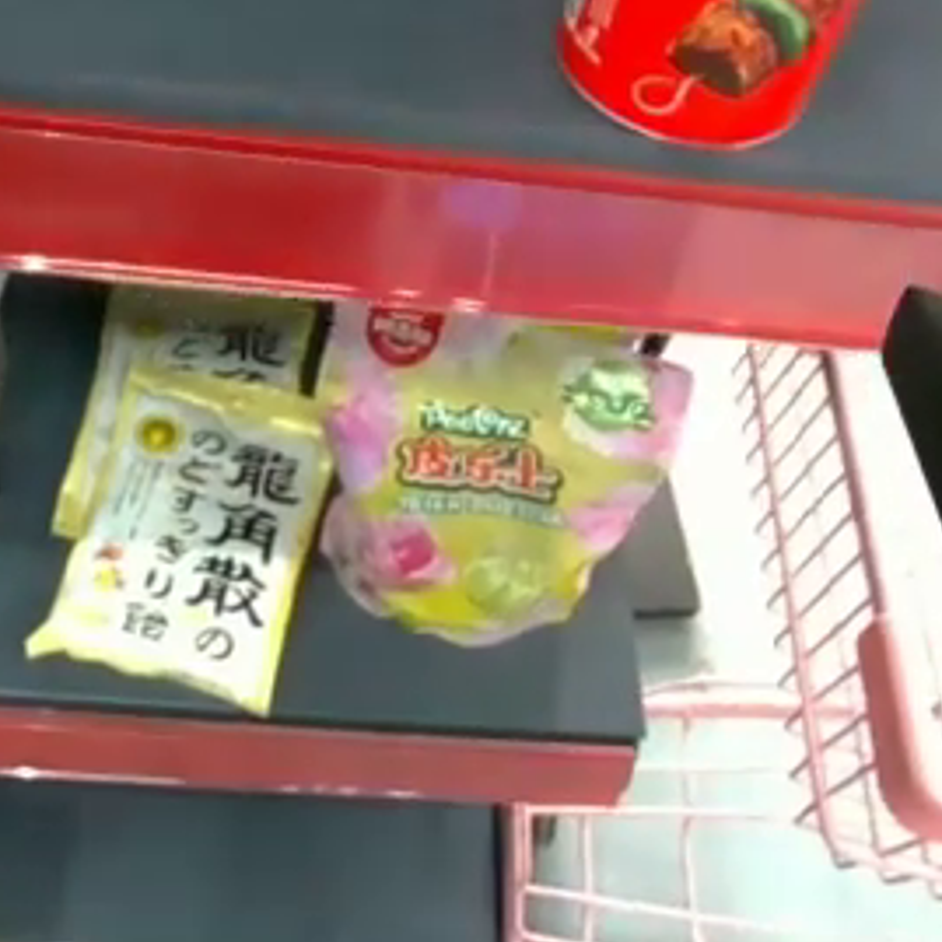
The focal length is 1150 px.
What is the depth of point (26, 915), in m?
0.902
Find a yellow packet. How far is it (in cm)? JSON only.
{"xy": [201, 527], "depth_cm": 64.1}
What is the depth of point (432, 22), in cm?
30.3
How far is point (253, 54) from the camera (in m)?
0.286
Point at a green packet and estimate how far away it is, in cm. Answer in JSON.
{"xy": [495, 471], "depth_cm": 56.1}
